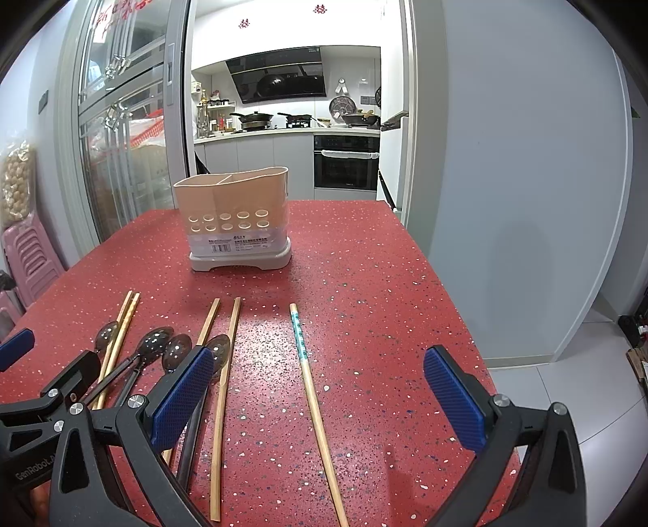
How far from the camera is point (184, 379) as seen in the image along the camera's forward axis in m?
0.077

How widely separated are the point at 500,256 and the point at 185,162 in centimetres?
93.2

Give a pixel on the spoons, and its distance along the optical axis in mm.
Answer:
(178,353), 202 mm

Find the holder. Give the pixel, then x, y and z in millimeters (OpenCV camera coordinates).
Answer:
(235,219), at (-105, -73, 302)

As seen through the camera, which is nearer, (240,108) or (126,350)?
(126,350)

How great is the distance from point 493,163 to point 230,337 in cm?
60.5

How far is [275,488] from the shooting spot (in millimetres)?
116

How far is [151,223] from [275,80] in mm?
2239

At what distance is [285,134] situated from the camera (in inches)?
70.10

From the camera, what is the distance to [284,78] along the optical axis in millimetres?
1859

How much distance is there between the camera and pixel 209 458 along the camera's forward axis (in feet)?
0.422

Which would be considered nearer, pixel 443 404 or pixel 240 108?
pixel 443 404

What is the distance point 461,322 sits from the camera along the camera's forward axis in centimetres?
24.4

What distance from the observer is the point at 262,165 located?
195.4cm

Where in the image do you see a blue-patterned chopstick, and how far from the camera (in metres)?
[310,389], 0.180 metres

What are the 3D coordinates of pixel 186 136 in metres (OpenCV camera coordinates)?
(-0.398, -0.427, 0.596)

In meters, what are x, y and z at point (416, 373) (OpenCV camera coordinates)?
(0.087, 0.084, 0.193)

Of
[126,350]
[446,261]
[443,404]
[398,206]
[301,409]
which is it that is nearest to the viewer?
[443,404]

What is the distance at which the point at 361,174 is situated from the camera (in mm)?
1861

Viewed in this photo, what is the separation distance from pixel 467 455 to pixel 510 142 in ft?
1.996
